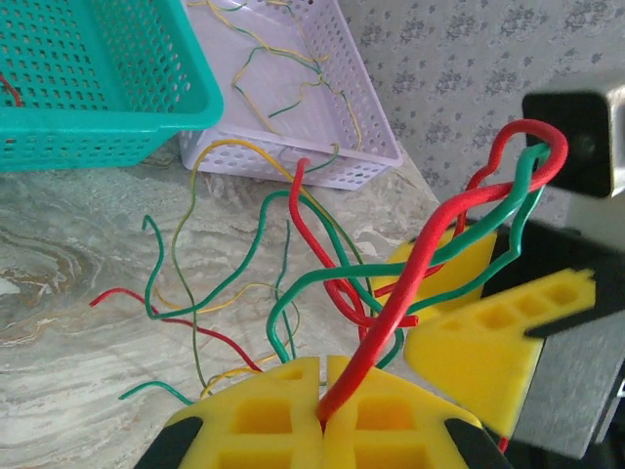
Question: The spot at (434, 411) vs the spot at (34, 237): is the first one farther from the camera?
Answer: No

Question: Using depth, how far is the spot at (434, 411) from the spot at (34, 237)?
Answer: About 31.1 centimeters

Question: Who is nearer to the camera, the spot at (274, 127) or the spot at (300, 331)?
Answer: The spot at (300, 331)

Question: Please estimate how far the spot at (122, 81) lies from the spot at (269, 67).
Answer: About 22.3 centimeters

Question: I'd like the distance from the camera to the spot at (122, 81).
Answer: About 36.4 centimeters

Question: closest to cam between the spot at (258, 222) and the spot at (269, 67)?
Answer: The spot at (258, 222)

